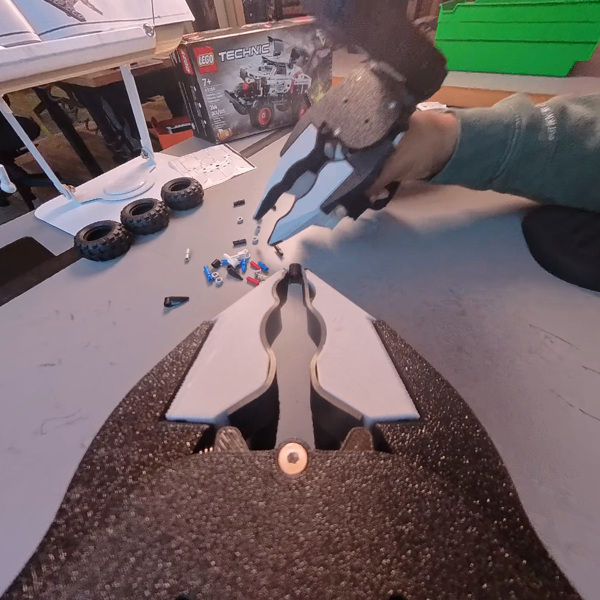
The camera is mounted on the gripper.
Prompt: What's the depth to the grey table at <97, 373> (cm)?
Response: 20.8 cm.

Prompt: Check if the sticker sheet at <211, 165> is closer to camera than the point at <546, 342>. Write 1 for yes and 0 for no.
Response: 0

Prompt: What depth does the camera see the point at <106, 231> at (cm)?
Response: 30.5 cm.

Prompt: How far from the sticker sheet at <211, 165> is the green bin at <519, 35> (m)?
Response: 0.651 m.

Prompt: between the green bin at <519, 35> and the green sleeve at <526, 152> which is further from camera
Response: The green bin.

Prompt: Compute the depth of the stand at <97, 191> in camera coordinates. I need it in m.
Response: 0.389 m.

